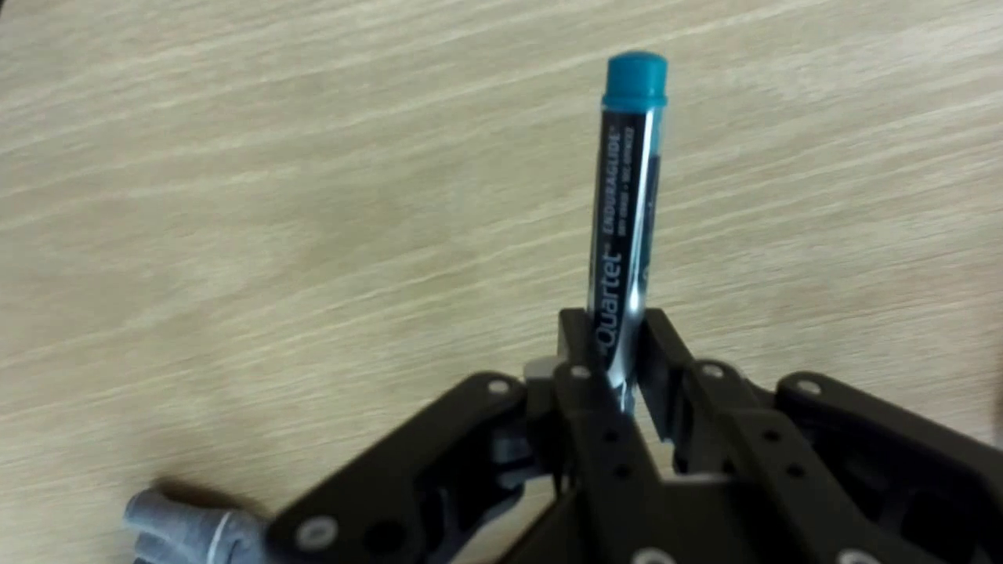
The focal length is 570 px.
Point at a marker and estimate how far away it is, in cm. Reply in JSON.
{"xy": [635, 100], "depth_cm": 13.5}
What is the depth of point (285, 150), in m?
0.207
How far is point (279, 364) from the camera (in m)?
0.240
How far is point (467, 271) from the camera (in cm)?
21.9
